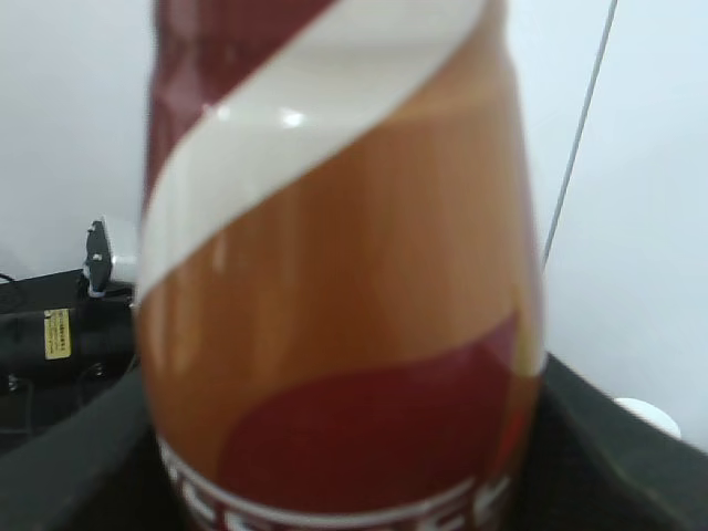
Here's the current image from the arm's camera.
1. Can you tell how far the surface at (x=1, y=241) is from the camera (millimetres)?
Its depth is about 491 mm.
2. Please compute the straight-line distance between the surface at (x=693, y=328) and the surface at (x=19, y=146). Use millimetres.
Best guess: 557 mm.
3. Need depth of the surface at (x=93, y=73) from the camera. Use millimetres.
It's about 432 mm away.
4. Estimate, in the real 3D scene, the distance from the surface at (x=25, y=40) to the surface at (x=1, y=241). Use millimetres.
Estimated: 182 mm.
